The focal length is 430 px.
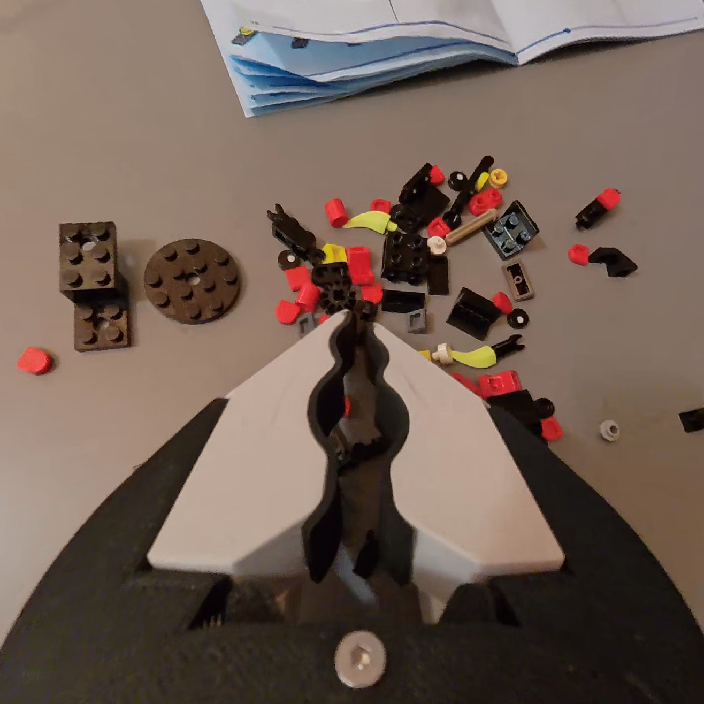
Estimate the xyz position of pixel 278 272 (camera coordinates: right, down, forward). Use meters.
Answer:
(-0.027, -0.030, 0.164)

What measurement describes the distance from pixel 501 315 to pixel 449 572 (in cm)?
11.4

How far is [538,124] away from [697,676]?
0.21m

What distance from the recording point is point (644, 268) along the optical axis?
18.6 centimetres

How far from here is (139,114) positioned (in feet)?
0.57

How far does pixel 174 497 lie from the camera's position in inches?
2.94

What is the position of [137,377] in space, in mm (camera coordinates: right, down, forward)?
(-71, 9, 147)

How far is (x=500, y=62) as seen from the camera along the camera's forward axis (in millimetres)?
209

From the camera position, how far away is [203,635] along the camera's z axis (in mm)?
52

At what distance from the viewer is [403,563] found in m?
0.07

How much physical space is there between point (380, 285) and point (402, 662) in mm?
130

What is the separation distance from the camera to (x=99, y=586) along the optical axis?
2.41 inches

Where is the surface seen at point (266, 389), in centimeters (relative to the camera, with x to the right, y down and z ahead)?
(-2.0, 0.9, 10.1)

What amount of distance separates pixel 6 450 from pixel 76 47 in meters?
0.16

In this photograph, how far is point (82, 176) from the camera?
0.17 meters

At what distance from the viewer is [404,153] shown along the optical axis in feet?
0.61
